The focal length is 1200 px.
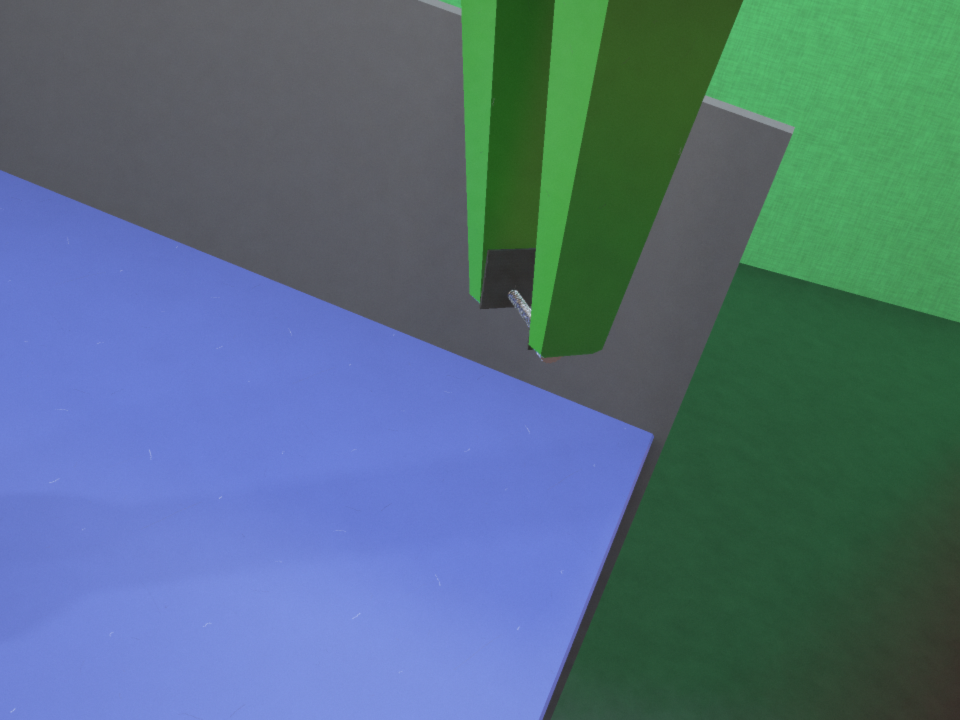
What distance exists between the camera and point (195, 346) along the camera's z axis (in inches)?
36.25

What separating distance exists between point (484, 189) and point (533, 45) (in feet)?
0.12

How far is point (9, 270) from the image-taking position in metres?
0.94

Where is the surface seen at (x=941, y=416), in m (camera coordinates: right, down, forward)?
(1.249, 0.153, 3.247)

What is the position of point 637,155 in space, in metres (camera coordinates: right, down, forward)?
(0.033, -0.043, 0.252)

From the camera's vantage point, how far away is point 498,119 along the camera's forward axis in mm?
280

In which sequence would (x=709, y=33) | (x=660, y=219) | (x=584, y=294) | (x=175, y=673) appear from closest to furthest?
(x=709, y=33) → (x=584, y=294) → (x=175, y=673) → (x=660, y=219)

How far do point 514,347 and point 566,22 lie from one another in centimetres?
75.6

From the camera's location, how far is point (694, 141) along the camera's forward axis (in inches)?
34.58

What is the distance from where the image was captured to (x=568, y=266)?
262 millimetres

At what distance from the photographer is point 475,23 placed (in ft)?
0.91

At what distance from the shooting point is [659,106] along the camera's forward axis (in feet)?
0.81

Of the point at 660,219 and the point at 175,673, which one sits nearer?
the point at 175,673

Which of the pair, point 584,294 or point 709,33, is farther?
point 584,294

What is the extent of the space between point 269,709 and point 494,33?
0.47 metres

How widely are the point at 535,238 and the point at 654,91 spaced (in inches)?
2.50

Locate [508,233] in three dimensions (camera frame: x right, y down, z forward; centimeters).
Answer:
(0.7, -3.1, 29.4)

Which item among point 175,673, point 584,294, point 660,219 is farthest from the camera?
point 660,219

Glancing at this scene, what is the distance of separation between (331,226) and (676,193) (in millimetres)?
291

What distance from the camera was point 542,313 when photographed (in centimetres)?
27.0

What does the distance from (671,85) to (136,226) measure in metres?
0.89

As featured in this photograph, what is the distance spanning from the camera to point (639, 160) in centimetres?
25.3
